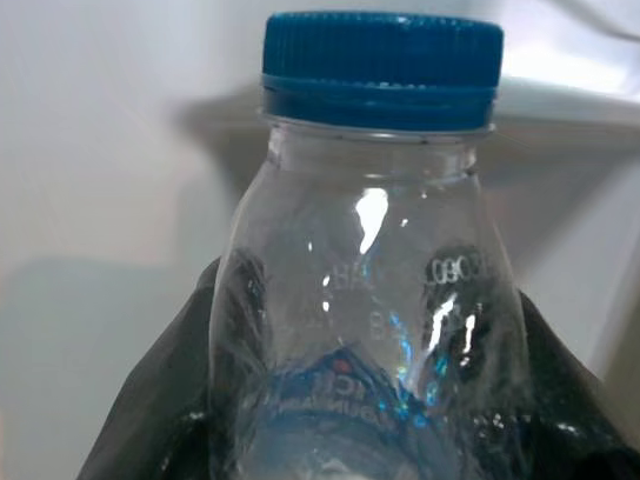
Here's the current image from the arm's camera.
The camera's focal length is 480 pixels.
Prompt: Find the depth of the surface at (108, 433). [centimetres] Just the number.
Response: 6

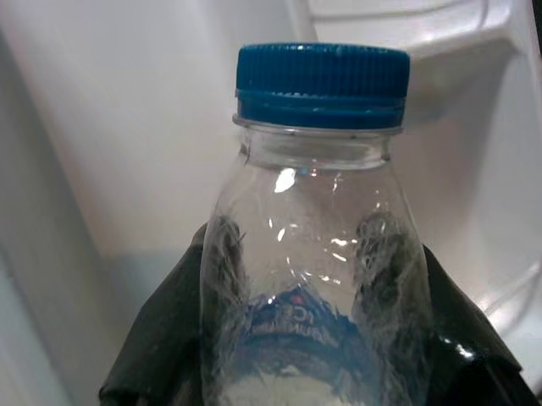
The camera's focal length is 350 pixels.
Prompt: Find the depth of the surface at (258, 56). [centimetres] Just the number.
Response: 6

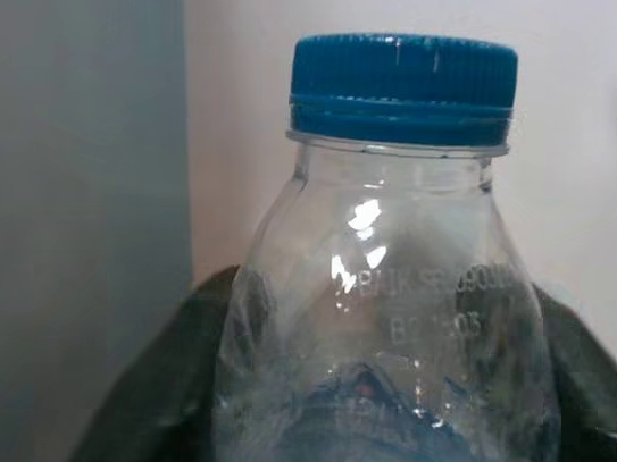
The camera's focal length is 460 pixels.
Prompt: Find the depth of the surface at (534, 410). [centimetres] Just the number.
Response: 7

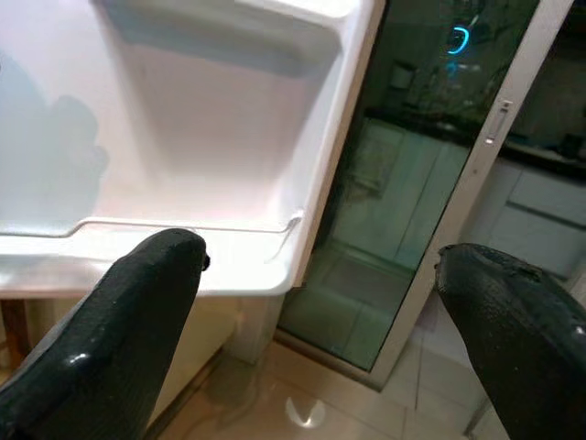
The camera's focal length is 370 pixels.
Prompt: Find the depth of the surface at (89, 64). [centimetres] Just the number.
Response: 26

